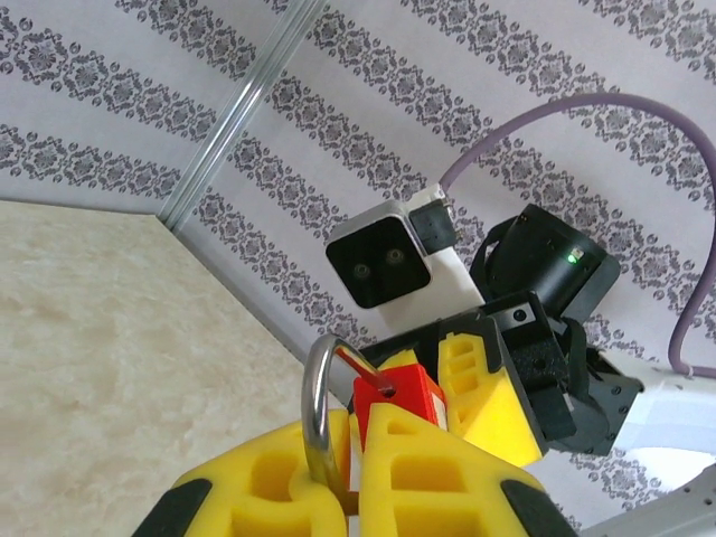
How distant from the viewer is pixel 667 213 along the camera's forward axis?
626 millimetres

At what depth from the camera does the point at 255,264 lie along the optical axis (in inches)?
33.66

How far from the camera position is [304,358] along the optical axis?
0.80m

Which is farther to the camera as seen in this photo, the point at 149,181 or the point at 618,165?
the point at 149,181

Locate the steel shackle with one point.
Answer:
(318, 403)

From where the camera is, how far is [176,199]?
87.7cm

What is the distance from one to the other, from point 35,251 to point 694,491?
2.488 feet

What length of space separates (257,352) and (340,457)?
0.65m

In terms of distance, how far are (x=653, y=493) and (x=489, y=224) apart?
0.47 metres

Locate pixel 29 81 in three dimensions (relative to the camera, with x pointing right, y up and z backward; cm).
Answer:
(-39.7, 23.6, -53.8)

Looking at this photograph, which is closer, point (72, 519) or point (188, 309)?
point (72, 519)

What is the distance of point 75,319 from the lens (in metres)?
0.51

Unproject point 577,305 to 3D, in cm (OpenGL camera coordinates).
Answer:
(14.3, -2.1, -27.6)

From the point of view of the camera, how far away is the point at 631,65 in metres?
0.63

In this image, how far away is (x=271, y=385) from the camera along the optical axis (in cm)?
65.1

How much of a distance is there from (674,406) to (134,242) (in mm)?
740

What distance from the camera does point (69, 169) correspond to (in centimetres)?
65.9

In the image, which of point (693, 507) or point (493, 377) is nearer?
point (493, 377)
